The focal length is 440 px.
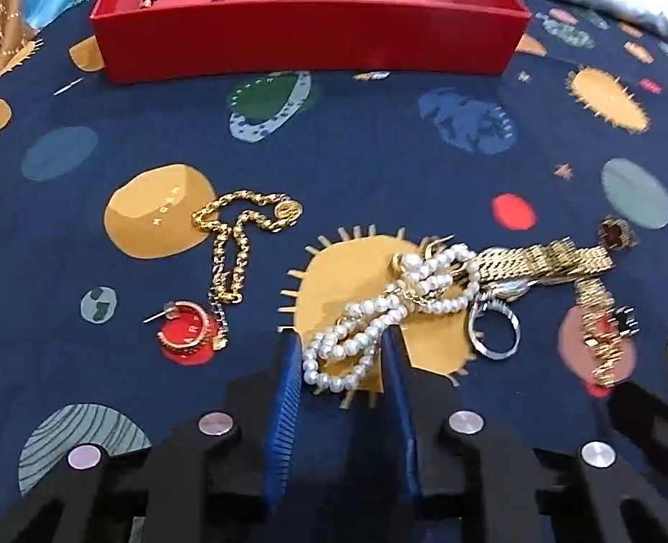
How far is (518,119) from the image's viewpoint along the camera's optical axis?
21.5 cm

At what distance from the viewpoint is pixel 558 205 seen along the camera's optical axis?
182 mm

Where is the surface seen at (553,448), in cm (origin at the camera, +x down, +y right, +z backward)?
(5.9, 7.0, -12.1)

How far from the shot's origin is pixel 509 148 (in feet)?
0.657

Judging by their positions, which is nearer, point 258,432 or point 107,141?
point 258,432

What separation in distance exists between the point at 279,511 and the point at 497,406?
7.3cm

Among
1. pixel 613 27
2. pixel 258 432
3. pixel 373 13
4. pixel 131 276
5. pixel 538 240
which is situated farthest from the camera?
pixel 613 27

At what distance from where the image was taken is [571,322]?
0.148m

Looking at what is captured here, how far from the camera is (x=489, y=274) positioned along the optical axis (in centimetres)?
15.4

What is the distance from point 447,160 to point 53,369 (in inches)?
7.05

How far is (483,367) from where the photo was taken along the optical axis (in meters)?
0.137

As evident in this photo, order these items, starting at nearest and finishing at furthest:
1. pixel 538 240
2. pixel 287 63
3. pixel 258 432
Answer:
pixel 258 432 → pixel 538 240 → pixel 287 63

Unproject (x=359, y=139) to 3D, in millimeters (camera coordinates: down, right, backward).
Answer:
(-59, 11, -192)

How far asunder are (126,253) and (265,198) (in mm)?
57

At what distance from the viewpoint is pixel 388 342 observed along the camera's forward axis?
0.115 meters

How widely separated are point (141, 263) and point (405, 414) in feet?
0.349

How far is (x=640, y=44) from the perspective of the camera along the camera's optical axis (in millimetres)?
347

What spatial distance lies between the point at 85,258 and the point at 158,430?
0.070 meters

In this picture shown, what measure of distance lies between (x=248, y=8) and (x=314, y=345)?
157 mm

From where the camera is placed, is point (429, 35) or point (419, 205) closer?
point (419, 205)

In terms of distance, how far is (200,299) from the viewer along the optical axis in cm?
14.1

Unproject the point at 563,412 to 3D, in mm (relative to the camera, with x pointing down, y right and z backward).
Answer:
(49, 76, -128)

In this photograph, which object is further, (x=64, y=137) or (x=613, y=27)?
(x=613, y=27)
